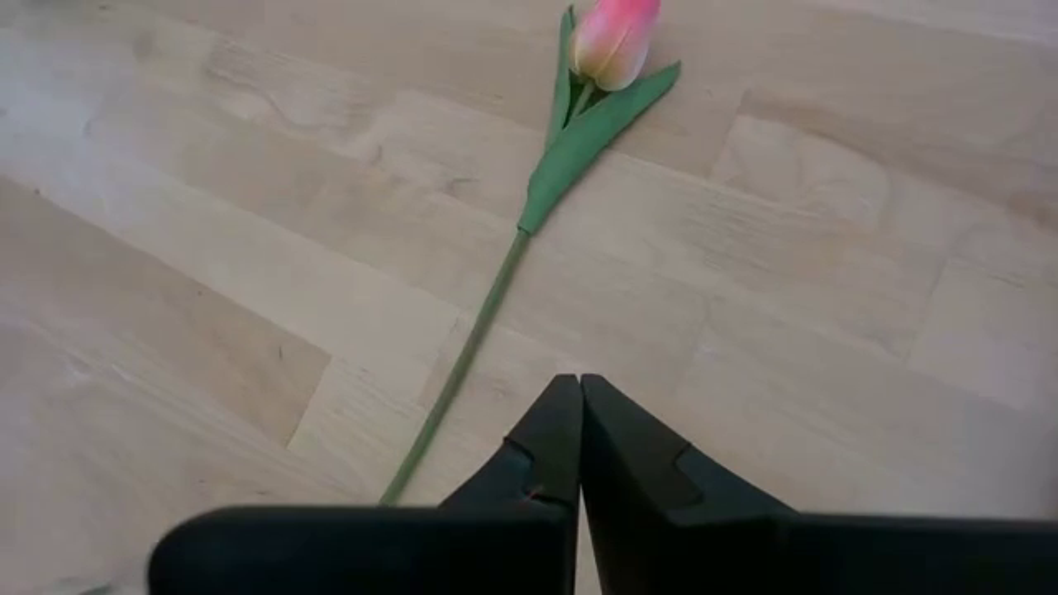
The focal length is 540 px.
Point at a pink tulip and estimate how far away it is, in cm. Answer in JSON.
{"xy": [612, 38], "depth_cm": 22.1}
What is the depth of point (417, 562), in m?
0.04
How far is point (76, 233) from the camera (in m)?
0.32
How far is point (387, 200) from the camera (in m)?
0.27
